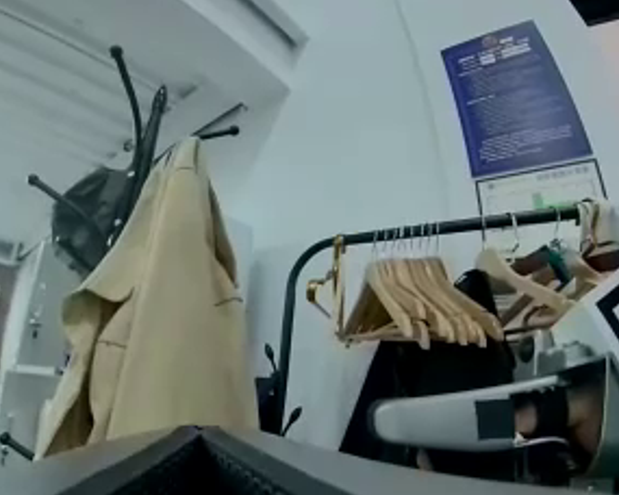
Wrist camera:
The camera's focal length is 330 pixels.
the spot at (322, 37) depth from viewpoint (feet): 4.5
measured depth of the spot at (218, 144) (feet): 5.2
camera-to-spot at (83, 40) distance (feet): 3.9
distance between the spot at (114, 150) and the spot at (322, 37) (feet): 5.5
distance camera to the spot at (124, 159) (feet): 6.8
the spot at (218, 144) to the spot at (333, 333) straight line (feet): 3.6
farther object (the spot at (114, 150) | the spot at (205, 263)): spot at (114, 150)
